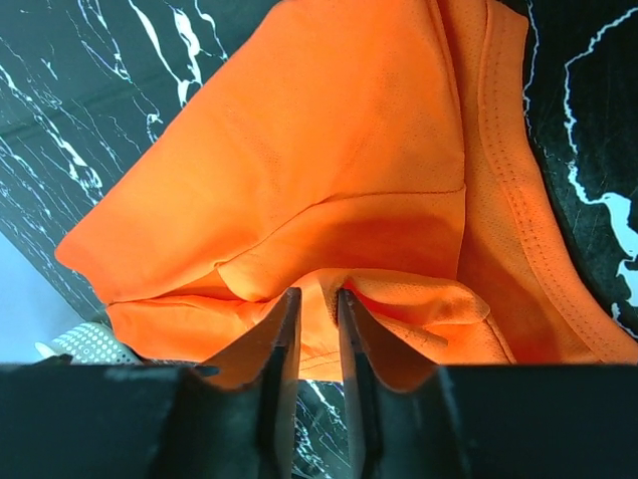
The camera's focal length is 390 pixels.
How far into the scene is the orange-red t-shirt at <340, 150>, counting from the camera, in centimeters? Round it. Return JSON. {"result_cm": 18}
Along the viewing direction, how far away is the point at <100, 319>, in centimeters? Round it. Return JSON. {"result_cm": 71}
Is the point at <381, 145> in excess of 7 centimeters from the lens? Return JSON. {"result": true}
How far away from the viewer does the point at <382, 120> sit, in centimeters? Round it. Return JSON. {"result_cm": 16}
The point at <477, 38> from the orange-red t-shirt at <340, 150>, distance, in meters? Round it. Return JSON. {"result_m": 0.07}
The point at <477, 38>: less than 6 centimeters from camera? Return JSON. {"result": false}
